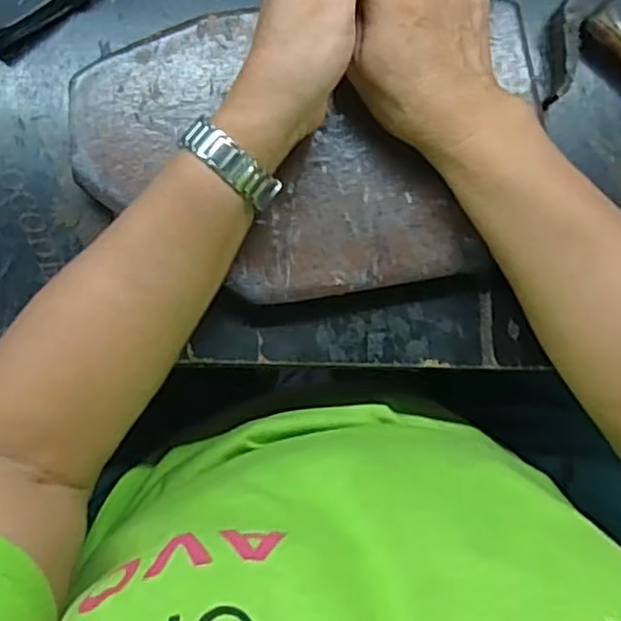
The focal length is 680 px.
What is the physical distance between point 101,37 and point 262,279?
0.186 meters

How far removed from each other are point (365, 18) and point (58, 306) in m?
0.212

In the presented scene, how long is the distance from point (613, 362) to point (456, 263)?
0.294 ft

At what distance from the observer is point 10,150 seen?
38.6 cm

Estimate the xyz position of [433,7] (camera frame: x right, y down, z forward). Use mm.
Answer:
(64, -156, 330)

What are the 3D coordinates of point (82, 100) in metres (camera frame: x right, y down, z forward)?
(-0.134, -0.122, 0.370)

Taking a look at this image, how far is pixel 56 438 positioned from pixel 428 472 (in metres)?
0.170

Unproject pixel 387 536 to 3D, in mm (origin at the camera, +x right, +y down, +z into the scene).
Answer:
(28, 82, 288)

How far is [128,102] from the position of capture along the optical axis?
373mm

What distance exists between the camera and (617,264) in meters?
0.332

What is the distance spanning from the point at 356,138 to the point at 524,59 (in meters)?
0.112

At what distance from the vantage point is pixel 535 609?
0.253 m

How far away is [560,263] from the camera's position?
1.090ft

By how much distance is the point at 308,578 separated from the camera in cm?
26.4

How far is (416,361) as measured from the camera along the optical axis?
0.398m

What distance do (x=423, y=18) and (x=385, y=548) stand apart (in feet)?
0.786

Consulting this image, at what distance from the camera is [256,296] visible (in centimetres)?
37.4

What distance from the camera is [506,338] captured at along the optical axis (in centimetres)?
40.2
